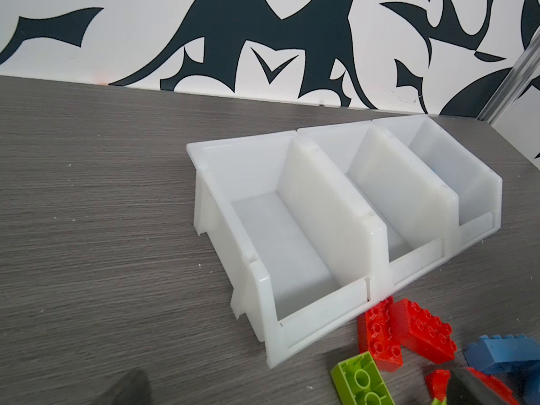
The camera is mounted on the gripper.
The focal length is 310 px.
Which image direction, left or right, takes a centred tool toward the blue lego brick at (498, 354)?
right

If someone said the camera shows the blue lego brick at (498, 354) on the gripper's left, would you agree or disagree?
disagree

